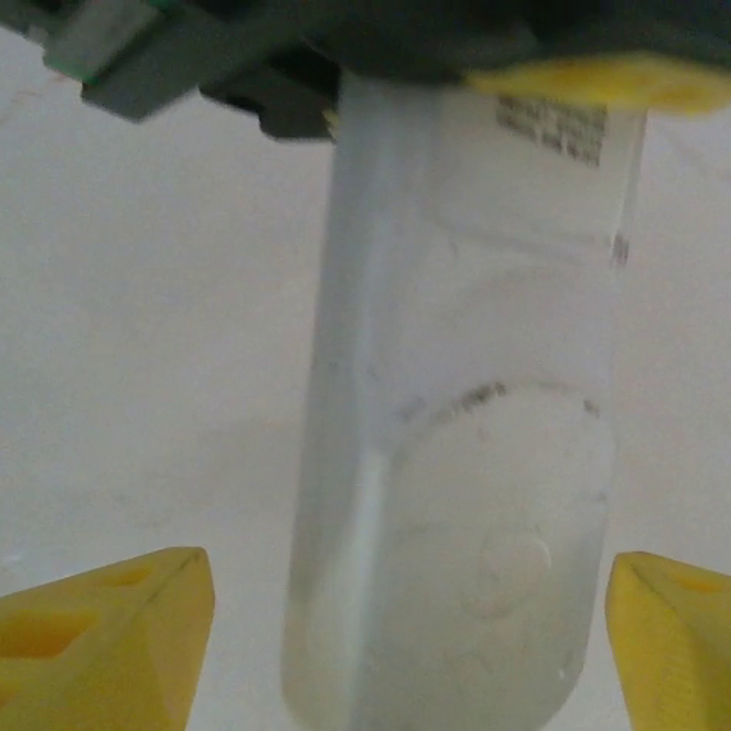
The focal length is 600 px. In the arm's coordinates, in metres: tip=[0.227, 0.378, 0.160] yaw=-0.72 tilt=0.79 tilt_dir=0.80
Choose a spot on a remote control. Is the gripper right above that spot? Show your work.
Remote control: pixel (466, 442)
Going straight down, the gripper lands at: (410, 579)
Offset right in the image: about 0.006 m
Offset up in the image: about 0.019 m
Image right, in the arm's axes = (cos(yaw), sin(yaw)) = (cos(-0.72), sin(-0.72)) = (0.752, -0.659)
Image up, in the arm's axes = (-sin(yaw), cos(yaw)) = (0.659, 0.752)
Move = offset right * image right + offset up * image up = 0.006 * (0.752, -0.659) + 0.019 * (0.659, 0.752) = (0.017, 0.010) m
Goal = tip + move = (0.227, 0.378) + (0.017, 0.010) = (0.244, 0.388) m
Distance to move = sqrt(0.017^2 + 0.010^2) = 0.01972 m
Lined up (within 0.02 m)? 0.01972 < 0.02, so yes
